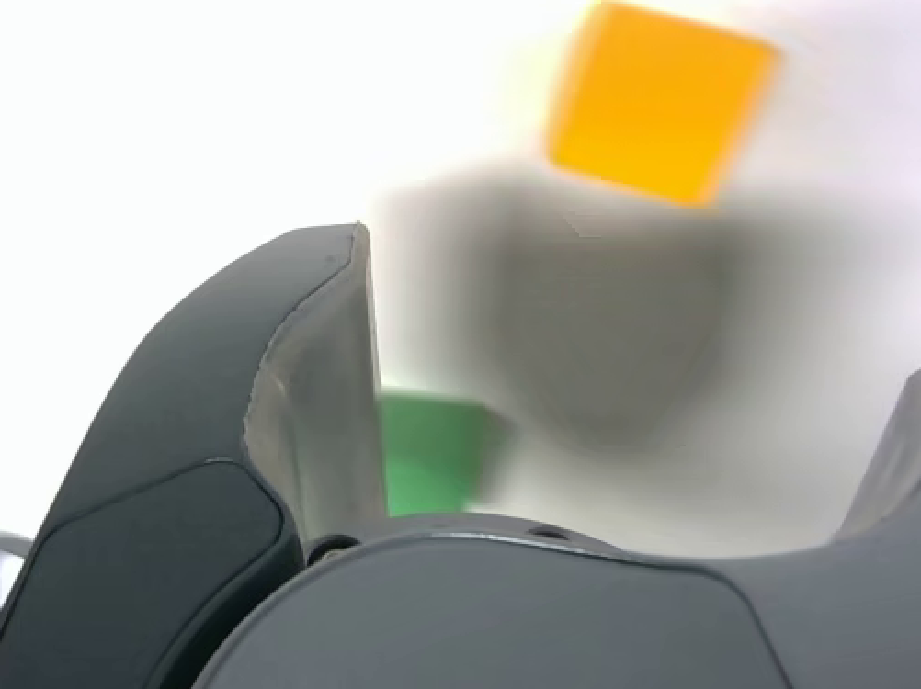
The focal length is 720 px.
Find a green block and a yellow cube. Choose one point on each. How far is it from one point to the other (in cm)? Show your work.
Green block: pixel (432, 436), depth ≈ 24.1 cm
Yellow cube: pixel (662, 90), depth ≈ 16.6 cm
Gap across the image ≈ 10.5 cm
Depth gap = 24.1 - 16.6 = 7.5 cm
Straight-line distance = sqrt(gap across the image^2 + depth gap^2) = sqrt(10.5^2 + 7.5^2) = 12.9 cm
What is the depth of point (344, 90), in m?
0.220
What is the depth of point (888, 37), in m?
0.185
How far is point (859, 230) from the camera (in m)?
0.206
